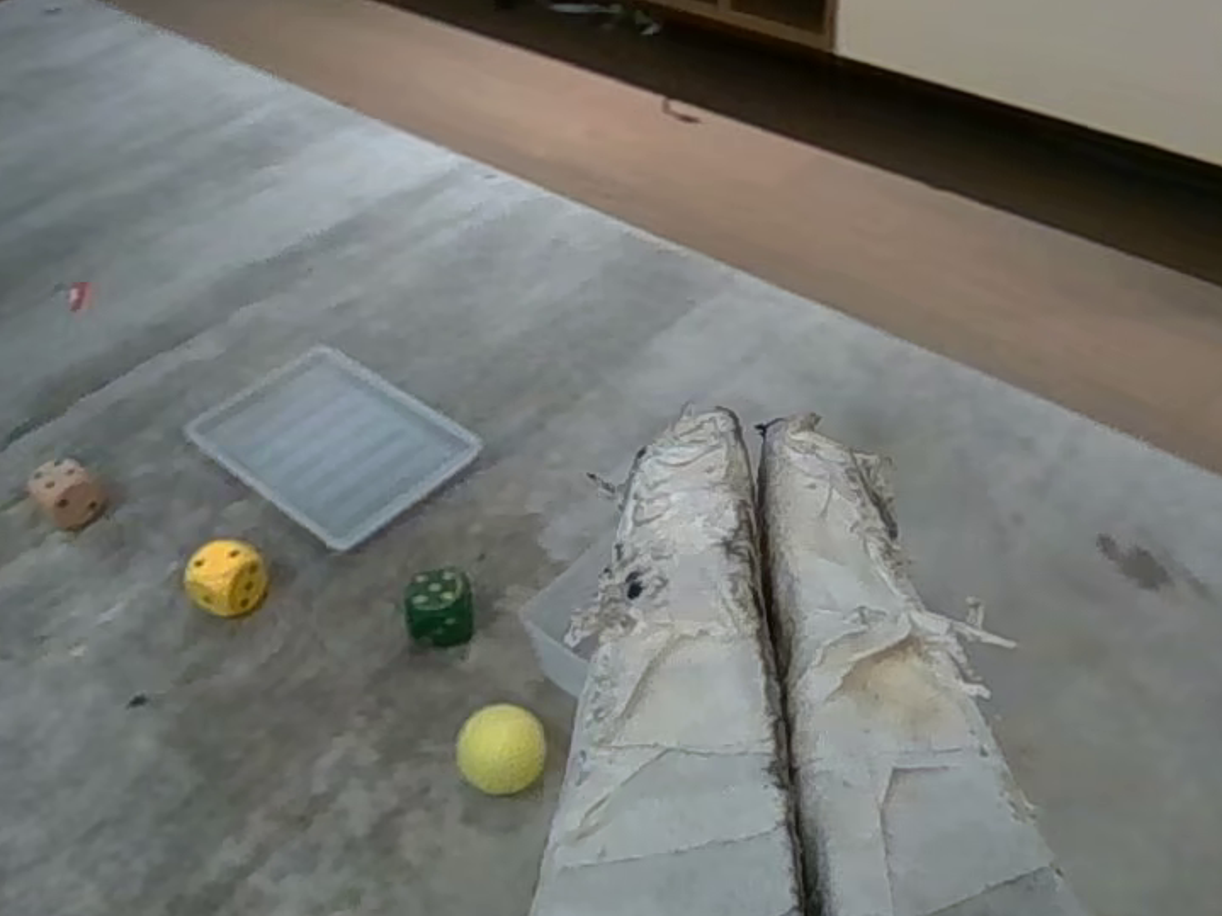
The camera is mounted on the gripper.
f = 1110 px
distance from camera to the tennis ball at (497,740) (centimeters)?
about 79.2 cm
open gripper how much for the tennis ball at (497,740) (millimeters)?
about 63 mm
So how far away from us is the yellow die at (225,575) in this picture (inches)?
about 36.4 in
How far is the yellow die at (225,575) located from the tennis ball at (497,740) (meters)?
about 0.302 m
